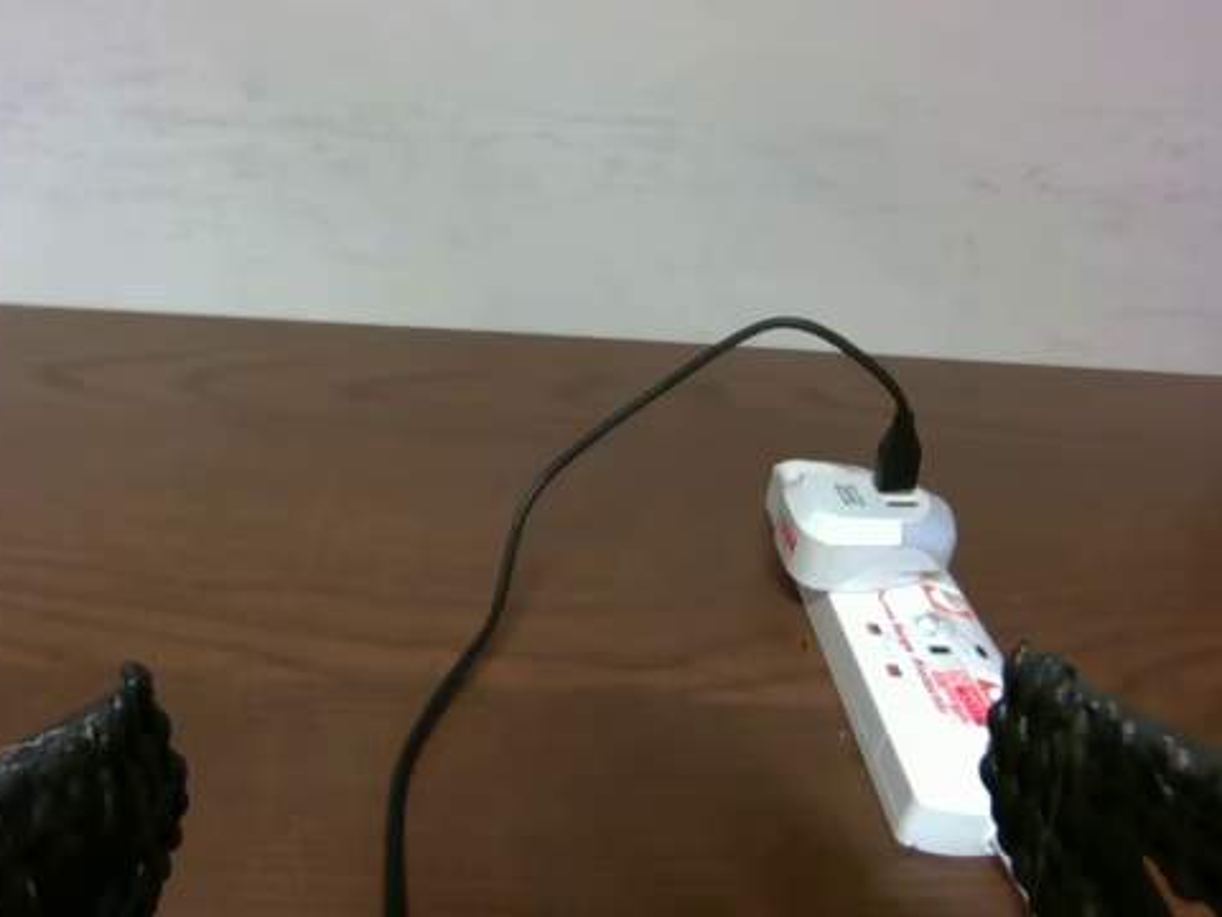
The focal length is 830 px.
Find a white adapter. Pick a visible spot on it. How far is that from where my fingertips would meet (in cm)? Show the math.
Where the fingertips would meet: at (563, 758), depth ≈ 9.5 cm
White adapter: at (864, 538), depth ≈ 33.0 cm
Forward = object depth - fingertip depth = 33.0 - 9.5 = 23.5 cm
Right of the fingertips ≈ 12.0 cm
Down from the fingertips ≈ -0.1 cm
Distance = √(forward² + right² + down²) = √(23.5² + 12.0² + (-0.1)²) = 26.4 cm
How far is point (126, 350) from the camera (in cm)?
55.6
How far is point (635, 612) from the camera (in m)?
0.358
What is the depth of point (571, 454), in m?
0.444
